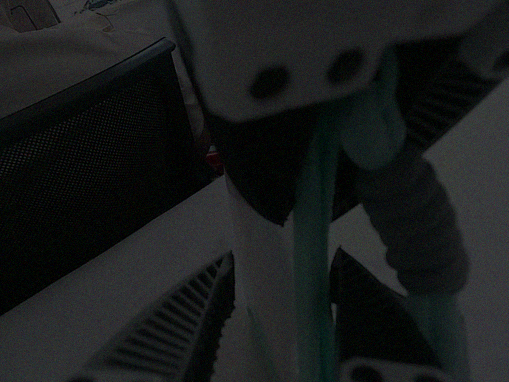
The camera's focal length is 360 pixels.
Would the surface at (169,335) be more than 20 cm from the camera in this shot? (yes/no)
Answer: No.
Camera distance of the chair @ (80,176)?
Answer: The image puts the chair @ (80,176) at a depth of 43.9 cm.
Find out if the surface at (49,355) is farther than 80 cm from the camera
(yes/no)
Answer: No.
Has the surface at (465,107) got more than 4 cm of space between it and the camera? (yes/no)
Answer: Yes.
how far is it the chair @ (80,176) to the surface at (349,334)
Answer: The real-world distance between the chair @ (80,176) and the surface at (349,334) is approximately 42.8 cm.
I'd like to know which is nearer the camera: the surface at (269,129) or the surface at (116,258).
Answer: Between the surface at (269,129) and the surface at (116,258), the one more in the foreground is the surface at (269,129).
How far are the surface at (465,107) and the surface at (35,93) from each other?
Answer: The distance from the surface at (465,107) to the surface at (35,93) is 44.1 cm.
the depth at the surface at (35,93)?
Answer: From where the picture was taken, the surface at (35,93) is about 40.2 cm away.
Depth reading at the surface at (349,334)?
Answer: The camera sees the surface at (349,334) at a depth of 8.3 cm.
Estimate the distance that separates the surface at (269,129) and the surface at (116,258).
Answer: The direct distance between the surface at (269,129) and the surface at (116,258) works out to 38.5 cm.
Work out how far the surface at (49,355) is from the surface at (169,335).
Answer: Measured point to point, the surface at (49,355) and the surface at (169,335) are 31.6 cm apart.
